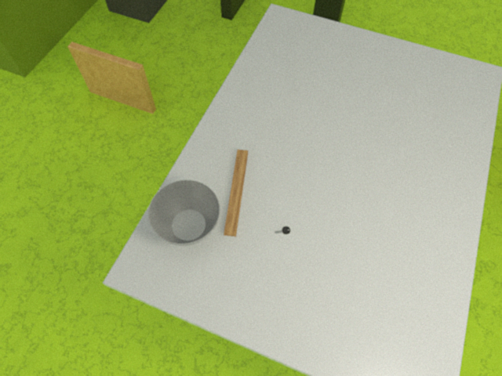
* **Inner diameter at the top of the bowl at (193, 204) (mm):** 170 mm
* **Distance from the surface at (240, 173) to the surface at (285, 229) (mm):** 204 mm
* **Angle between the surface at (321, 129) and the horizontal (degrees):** 0°
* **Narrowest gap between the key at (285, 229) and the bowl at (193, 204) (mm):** 155 mm
